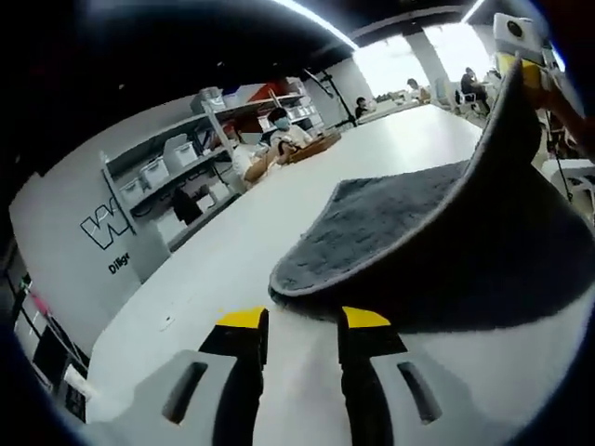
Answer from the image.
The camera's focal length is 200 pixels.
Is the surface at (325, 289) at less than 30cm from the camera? Yes
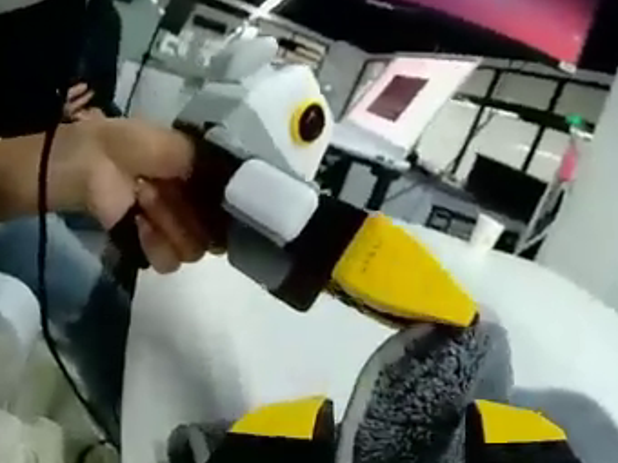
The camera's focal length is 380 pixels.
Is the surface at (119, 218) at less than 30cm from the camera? Yes
